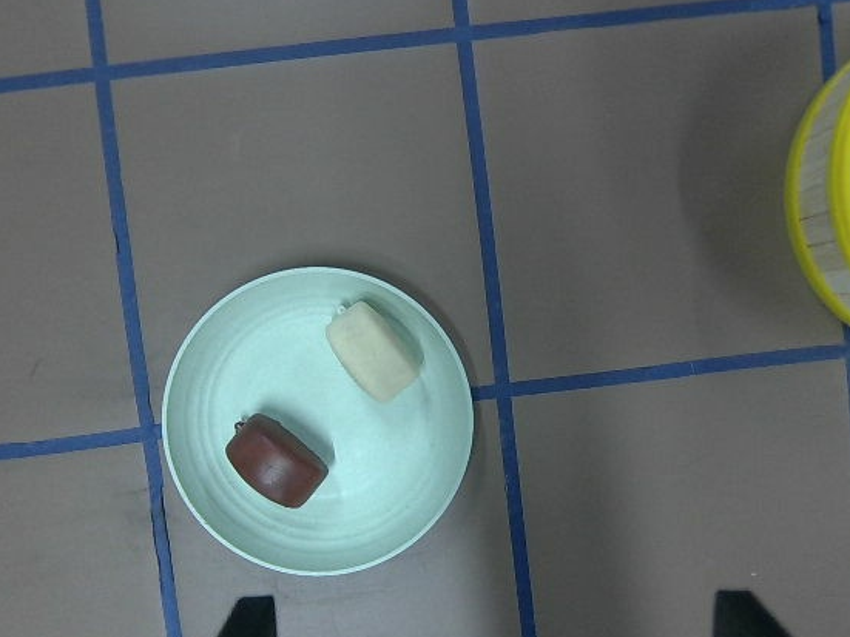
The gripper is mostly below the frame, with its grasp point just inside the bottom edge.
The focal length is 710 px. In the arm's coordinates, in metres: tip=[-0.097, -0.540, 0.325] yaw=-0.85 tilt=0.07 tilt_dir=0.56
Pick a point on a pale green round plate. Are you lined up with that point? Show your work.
Pale green round plate: pixel (256, 355)
Going straight down, the gripper lands at: (448, 424)
Gap right in the picture: about -0.129 m
Gap up in the picture: about 0.048 m
Picture right, in the arm's axes = (cos(yaw), sin(yaw)) = (cos(-0.85), sin(-0.85)) = (0.660, -0.751)
Picture up, in the arm's axes = (-sin(yaw), cos(yaw)) = (0.751, 0.660)
Move = gap right * picture right + gap up * picture up = -0.129 * (0.660, -0.751) + 0.048 * (0.751, 0.660) = (-0.049, 0.129) m
Goal = tip + move = (-0.097, -0.540) + (-0.049, 0.129) = (-0.146, -0.411) m
Distance to move = sqrt((-0.049)^2 + 0.129^2) = 0.138 m
Lined up (within 0.02 m)? 0.138 >= 0.02, so no
